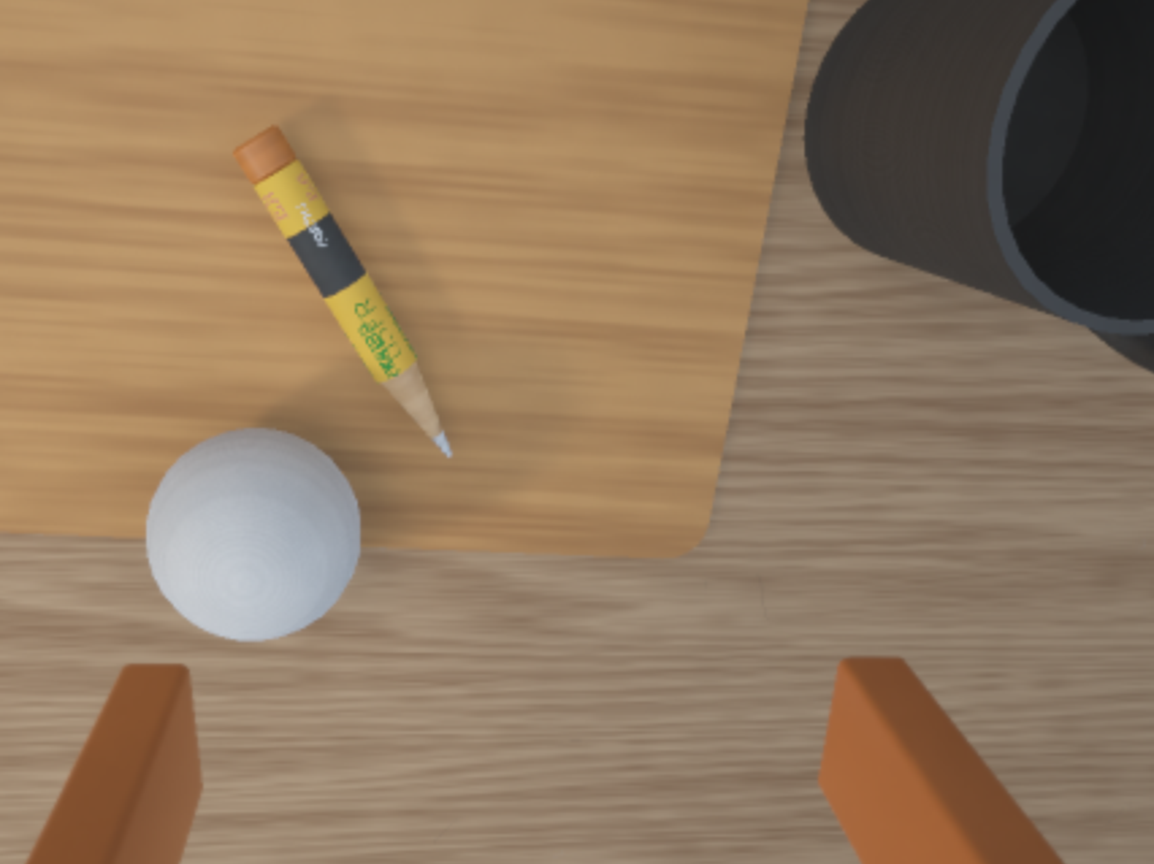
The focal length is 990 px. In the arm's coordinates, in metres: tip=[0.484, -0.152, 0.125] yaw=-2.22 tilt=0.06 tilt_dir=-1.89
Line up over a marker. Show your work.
Marker: pixel (337, 272)
Where the gripper would land: (427, 355)
Gap right in the picture ≈ -0.024 m
Gap up in the picture ≈ 0.026 m
Picture right, in the arm's axes = (cos(yaw), sin(yaw)) = (cos(-2.22), sin(-2.22)) = (-0.605, -0.797)
Picture up, in the arm's axes = (-sin(yaw), cos(yaw)) = (0.797, -0.605)
Move = gap right × picture right + gap up × picture up = -0.024 × (-0.605, -0.797) + 0.026 × (0.797, -0.605) = (0.035, 0.003) m
Target = tip + move = (0.484, -0.152) + (0.035, 0.003) = (0.519, -0.149) m
Length of the move = √(0.035² + 0.003²) = 0.035 m
Lined up before the move (within 0.02 m)? 0.035 ≥ 0.02, so no
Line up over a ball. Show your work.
Ball: pixel (253, 534)
Where the gripper would land: (427, 355)
Gap right in the picture ≈ -0.045 m
Gap up in the picture ≈ -0.029 m
Picture right, in the arm's axes = (cos(yaw), sin(yaw)) = (cos(-2.22), sin(-2.22)) = (-0.605, -0.797)
Picture up, in the arm's axes = (-sin(yaw), cos(yaw)) = (0.797, -0.605)
Move = gap right × picture right + gap up × picture up = -0.045 × (-0.605, -0.797) + (-0.029) × (0.797, -0.605) = (0.004, 0.053) m
Target = tip + move = (0.484, -0.152) + (0.004, 0.053) = (0.488, -0.099) m
Length of the move = √(0.004² + 0.053²) = 0.053 m
Lined up before the move (within 0.02 m)? 0.053 ≥ 0.02, so no
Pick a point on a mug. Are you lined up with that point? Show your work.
Mug: pixel (1101, 128)
Where the gripper would land: (427, 355)
Gap right in the picture ≈ 0.180 m
Gap up in the picture ≈ 0.060 m
Picture right, in the arm's axes = (cos(yaw), sin(yaw)) = (cos(-2.22), sin(-2.22)) = (-0.605, -0.797)
Picture up, in the arm's axes = (-sin(yaw), cos(yaw)) = (0.797, -0.605)
Move = gap right × picture right + gap up × picture up = 0.180 × (-0.605, -0.797) + 0.060 × (0.797, -0.605) = (-0.061, -0.180) m
Target = tip + move = (0.484, -0.152) + (-0.061, -0.180) = (0.423, -0.332) m
Length of the move = √((-0.061)² + (-0.180)²) = 0.190 m
Lined up (within 0.02 m)? 0.190 ≥ 0.02, so no
